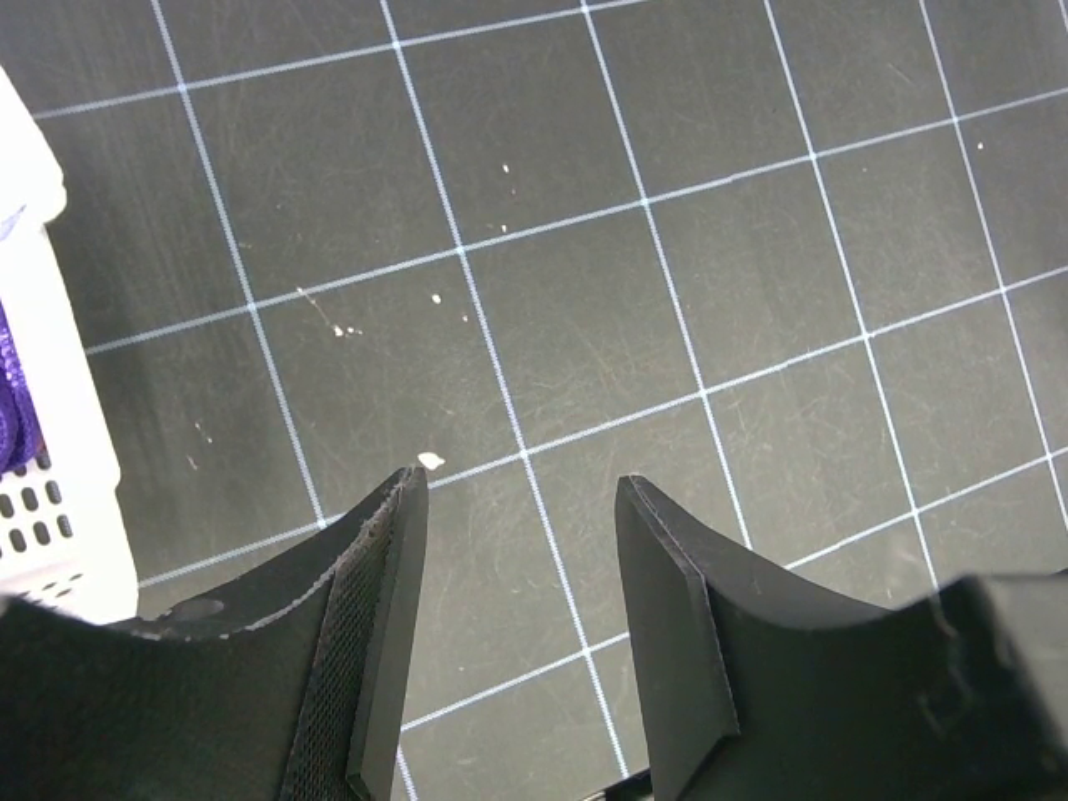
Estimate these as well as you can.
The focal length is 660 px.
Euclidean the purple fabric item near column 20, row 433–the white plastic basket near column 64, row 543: 0.081 m
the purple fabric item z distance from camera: 0.229 m
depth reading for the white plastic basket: 0.286 m
